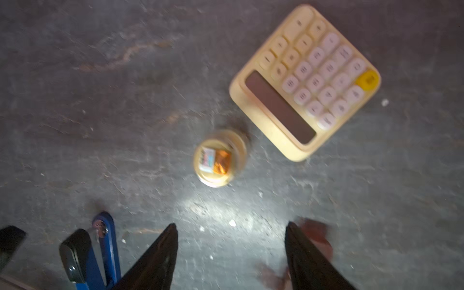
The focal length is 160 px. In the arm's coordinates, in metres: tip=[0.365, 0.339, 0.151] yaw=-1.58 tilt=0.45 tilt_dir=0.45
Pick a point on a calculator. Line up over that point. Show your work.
Calculator: pixel (308, 80)
Spot straight below the gripper: (248, 172)
Error right in the image ≈ 0.069 m
Error up in the image ≈ 0.109 m
Image right, in the arm's axes = (cos(yaw), sin(yaw)) = (cos(-1.58), sin(-1.58)) = (-0.009, -1.000)
Image up, in the arm's axes = (-sin(yaw), cos(yaw)) = (1.000, -0.009)
Move = error right × image right + error up × image up = 0.069 × (-0.009, -1.000) + 0.109 × (1.000, -0.009) = (0.108, -0.070) m
Goal = tip + move = (0.365, 0.339) + (0.108, -0.070) = (0.473, 0.269) m
Distance to move = √(0.108² + (-0.070)²) = 0.129 m
Already lined up (within 0.02 m)? 0.129 ≥ 0.02, so no
